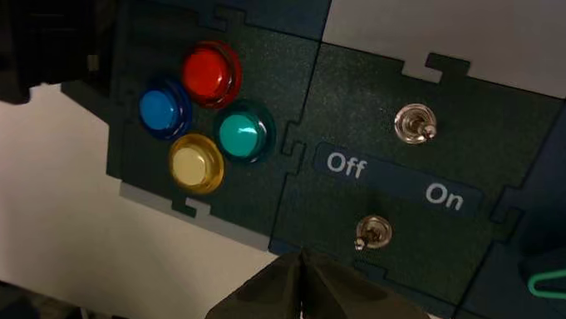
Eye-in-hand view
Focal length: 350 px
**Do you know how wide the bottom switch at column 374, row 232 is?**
I'd put it at 1.7cm.

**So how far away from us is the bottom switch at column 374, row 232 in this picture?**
Approximately 17.2cm.

